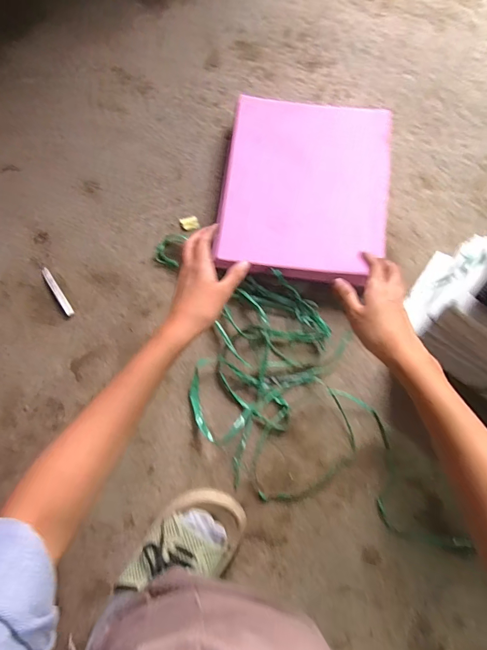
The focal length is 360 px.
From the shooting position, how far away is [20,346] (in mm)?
546

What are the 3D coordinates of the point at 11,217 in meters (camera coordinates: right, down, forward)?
(-0.374, -0.173, 0.580)

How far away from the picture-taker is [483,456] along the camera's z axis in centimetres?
26.9

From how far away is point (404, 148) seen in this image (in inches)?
25.11

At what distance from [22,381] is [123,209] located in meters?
0.311

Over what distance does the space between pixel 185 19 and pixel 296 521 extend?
35.54 inches

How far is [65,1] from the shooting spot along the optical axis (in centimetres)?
68.6

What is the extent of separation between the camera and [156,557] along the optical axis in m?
0.433

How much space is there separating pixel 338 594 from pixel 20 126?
88.7 cm

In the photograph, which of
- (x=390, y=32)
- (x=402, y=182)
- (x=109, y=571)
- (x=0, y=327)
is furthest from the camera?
(x=390, y=32)

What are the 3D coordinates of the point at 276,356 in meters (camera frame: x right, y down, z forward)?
(0.051, 0.047, 0.545)

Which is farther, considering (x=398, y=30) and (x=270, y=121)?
(x=398, y=30)

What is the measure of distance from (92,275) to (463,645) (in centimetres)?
73.5

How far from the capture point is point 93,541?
0.490 metres

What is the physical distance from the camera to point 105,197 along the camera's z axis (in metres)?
0.601

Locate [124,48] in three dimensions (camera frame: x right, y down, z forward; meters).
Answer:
(-0.222, -0.516, 0.672)

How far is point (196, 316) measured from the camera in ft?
1.182

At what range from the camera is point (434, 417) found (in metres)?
0.300

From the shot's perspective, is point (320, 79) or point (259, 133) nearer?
point (259, 133)

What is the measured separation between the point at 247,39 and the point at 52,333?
641 millimetres

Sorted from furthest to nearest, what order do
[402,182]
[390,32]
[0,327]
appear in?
1. [390,32]
2. [402,182]
3. [0,327]

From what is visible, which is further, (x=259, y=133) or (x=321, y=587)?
(x=259, y=133)

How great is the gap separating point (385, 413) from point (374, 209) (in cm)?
30.5
